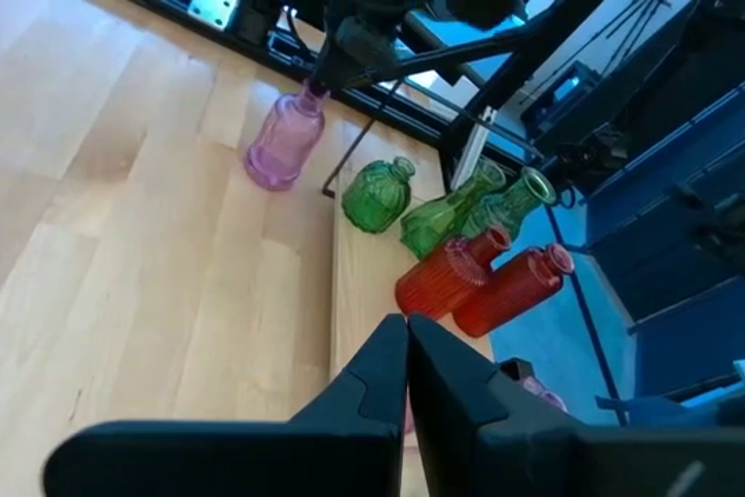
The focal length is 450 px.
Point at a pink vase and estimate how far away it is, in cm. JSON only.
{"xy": [279, 151], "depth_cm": 47.9}
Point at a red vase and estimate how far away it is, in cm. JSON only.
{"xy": [527, 280], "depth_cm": 43.2}
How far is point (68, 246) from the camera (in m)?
0.369
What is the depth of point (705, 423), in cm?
124.6
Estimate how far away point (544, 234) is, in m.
2.697
